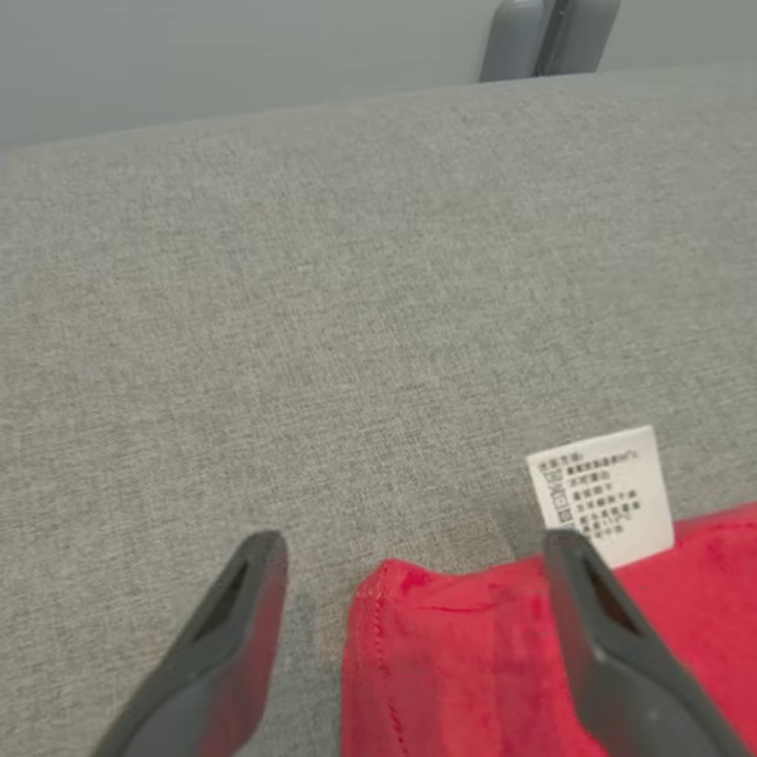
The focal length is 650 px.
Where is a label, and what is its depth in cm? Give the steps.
Pixel: (598, 482)
Edges: (542, 517), (664, 489)
Apparent span = √((664 − 542)² + (517 − 489)²) = 125 px
True span ≈ 2.7 cm
Depth = focal length × true span / apparent span = 650 × 2.7 / 125 = 14.0 cm
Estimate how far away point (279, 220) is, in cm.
21.5
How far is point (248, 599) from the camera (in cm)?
9.1
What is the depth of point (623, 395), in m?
0.19
